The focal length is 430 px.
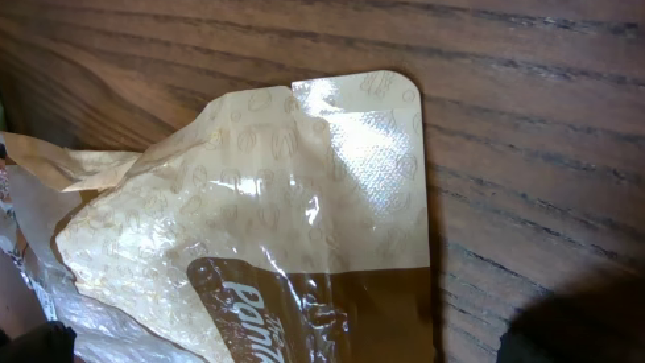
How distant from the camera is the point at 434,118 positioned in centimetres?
9.0

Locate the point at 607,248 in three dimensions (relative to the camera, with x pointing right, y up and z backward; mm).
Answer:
(52, -12, -80)

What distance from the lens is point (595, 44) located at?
71mm

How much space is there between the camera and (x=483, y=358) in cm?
10.3

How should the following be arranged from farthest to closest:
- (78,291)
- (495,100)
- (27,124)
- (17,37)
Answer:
(27,124), (17,37), (78,291), (495,100)

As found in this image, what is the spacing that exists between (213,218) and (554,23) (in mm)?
84

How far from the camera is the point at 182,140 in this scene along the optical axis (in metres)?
0.116

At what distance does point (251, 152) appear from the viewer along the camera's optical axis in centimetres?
10.5

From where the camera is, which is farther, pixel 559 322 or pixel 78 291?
pixel 78 291

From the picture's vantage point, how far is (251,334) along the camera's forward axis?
123 mm

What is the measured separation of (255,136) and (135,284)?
0.062 m

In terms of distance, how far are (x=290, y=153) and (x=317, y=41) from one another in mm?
27

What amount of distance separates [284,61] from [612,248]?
3.14 inches

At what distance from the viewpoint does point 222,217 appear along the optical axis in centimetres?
10.9

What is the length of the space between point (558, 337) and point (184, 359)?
0.111 m

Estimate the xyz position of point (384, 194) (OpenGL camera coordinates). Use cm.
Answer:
(1.4, -0.3, -9.9)

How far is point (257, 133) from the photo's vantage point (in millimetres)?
105

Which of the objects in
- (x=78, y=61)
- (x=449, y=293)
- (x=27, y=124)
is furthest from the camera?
(x=27, y=124)

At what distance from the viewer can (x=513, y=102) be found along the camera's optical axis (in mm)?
81

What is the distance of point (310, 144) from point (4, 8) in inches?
6.90

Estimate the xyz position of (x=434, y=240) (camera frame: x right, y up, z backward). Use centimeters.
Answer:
(2.6, -1.4, -10.0)

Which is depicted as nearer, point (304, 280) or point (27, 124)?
point (304, 280)

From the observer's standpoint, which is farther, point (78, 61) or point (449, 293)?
point (78, 61)
